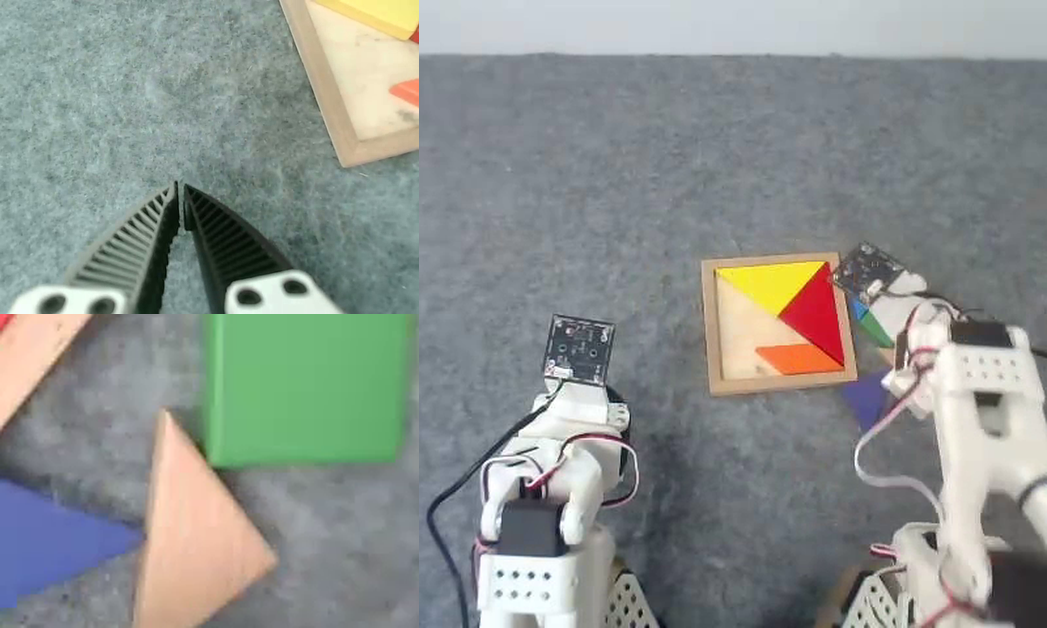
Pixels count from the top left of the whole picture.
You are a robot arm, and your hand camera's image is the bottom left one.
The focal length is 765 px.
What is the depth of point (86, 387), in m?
0.136
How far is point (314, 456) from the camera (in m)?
0.138
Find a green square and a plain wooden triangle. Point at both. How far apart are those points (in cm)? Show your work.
Green square: pixel (310, 355), depth ≈ 13.3 cm
Plain wooden triangle: pixel (186, 544), depth ≈ 14.1 cm
Difference across the image ≈ 3.9 cm
Depth difference = 14.1 - 13.3 = 0.8 cm
Total distance = √(difference across the image² + depth difference²) = √(3.9² + 0.8²) = 4.0 cm
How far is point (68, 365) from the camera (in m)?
0.135
